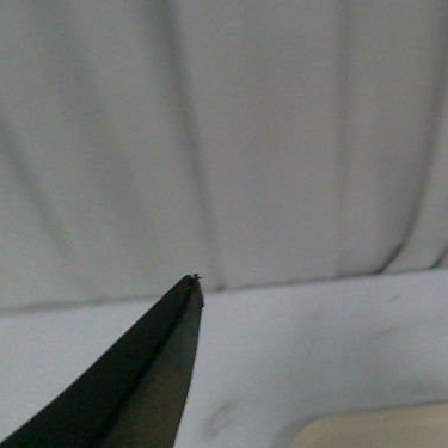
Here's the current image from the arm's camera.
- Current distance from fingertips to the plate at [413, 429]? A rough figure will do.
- ~33 centimeters
